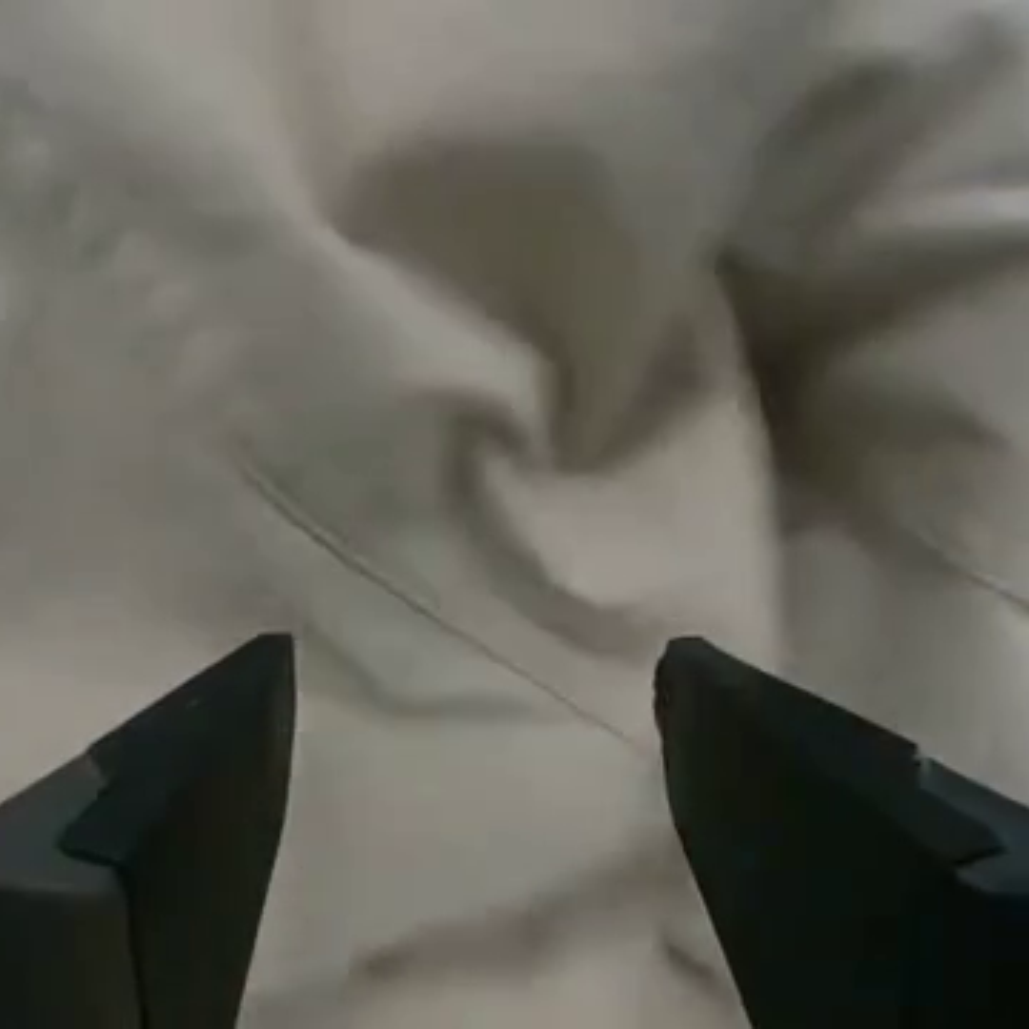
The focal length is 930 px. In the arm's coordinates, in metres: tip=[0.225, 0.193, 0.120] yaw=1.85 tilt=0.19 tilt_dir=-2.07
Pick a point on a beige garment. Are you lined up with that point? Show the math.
Beige garment: at (481, 430)
Spot straight below the gripper: (511, 488)
Error right in the picture: about -0.007 m
Error up in the picture: about 0.015 m
Picture right, in the arm's axes = (cos(yaw), sin(yaw)) = (cos(1.85), sin(1.85)) = (-0.276, 0.961)
Picture up, in the arm's axes = (-sin(yaw), cos(yaw)) = (-0.961, -0.276)
Move = error right * picture right + error up * picture up = -0.007 * (-0.276, 0.961) + 0.015 * (-0.961, -0.276) = (-0.012, -0.011) m
New position = tip + move = (0.225, 0.193) + (-0.012, -0.011) = (0.213, 0.182) m
Distance to move = sqrt((-0.012)^2 + (-0.011)^2) = 0.016 m
Lined up (within 0.02 m)? 0.016 < 0.02, so yes
